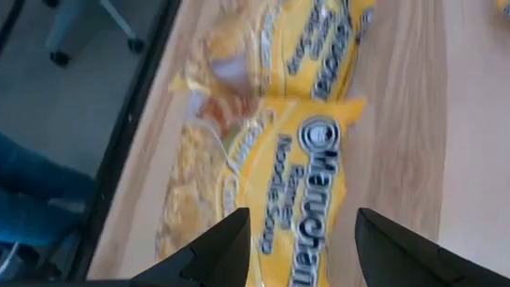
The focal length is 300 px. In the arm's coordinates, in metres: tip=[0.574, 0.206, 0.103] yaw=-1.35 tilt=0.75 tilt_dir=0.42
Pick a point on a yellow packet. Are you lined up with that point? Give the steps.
Yellow packet: pixel (297, 202)
Spot straight below the gripper: (317, 245)
Offset right in the picture ~ -0.010 m
Offset up in the picture ~ 0.024 m
Picture right, in the arm's axes = (cos(yaw), sin(yaw)) = (cos(-1.35), sin(-1.35)) = (0.219, -0.976)
Picture up, in the arm's axes = (-sin(yaw), cos(yaw)) = (0.976, 0.219)
Move = offset right * picture right + offset up * picture up = -0.010 * (0.219, -0.976) + 0.024 * (0.976, 0.219) = (0.021, 0.015) m
Goal = tip + move = (0.574, 0.206) + (0.021, 0.015) = (0.595, 0.221) m
Length of the move = sqrt(0.021**2 + 0.015**2) = 0.026 m
Lined up (within 0.02 m)? 0.026 >= 0.02, so no
